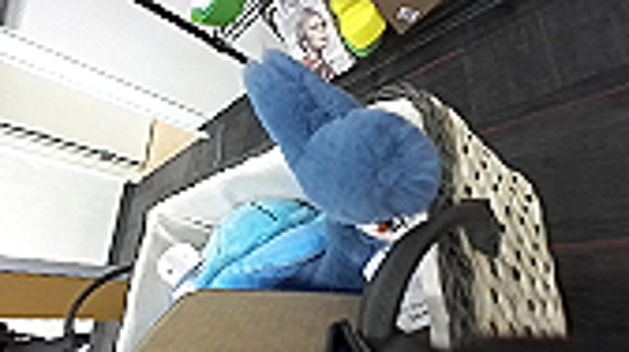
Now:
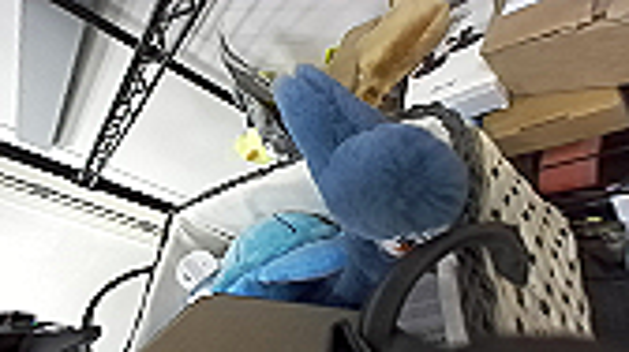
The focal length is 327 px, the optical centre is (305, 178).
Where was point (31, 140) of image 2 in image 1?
out of view
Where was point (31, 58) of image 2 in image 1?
out of view
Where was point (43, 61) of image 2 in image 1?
out of view
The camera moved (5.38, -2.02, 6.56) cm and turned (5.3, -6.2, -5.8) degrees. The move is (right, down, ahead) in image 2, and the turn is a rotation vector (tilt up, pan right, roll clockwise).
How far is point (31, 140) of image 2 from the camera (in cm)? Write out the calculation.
Same point in image 1: out of view, so can't triangulate
Depth by eye ~ 121.3 cm
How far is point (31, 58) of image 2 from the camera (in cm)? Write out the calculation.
Same point in image 1: out of view, so can't triangulate
Depth by eye ~ 82.4 cm
